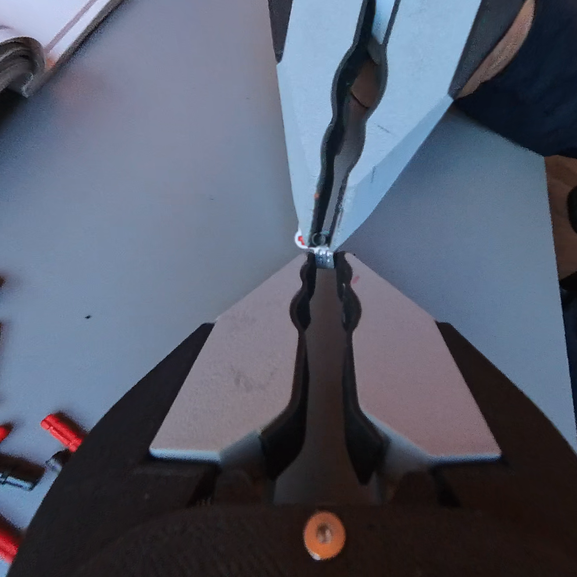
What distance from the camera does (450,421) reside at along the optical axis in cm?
6.6

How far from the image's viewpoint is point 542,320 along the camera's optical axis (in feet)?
0.723

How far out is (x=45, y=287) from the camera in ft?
0.458

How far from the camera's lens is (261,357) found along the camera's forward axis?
0.086m

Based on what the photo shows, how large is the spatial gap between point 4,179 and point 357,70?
5.49 inches

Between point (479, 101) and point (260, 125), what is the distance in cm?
17.6

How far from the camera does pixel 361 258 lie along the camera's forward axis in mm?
191

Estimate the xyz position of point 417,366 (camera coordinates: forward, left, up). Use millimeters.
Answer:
(79, -31, -18)

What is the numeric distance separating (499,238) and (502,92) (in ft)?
0.347

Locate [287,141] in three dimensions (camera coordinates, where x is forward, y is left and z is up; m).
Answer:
(0.130, -0.001, 0.054)

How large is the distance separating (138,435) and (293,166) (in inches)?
3.88

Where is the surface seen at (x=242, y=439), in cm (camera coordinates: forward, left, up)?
(6.8, 0.8, -2.8)

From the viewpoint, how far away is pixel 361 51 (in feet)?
0.405

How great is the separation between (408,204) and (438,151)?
0.210 ft

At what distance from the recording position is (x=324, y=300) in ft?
0.572

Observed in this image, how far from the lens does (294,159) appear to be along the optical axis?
0.129 metres

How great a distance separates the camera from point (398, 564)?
45 mm

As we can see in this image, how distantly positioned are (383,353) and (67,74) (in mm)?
188
